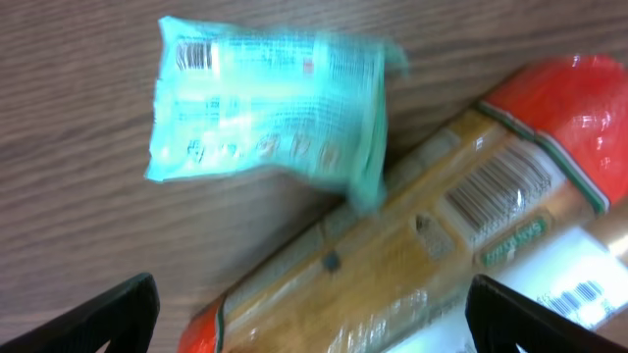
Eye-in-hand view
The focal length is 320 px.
tool tip to the teal packet = 9.3 cm
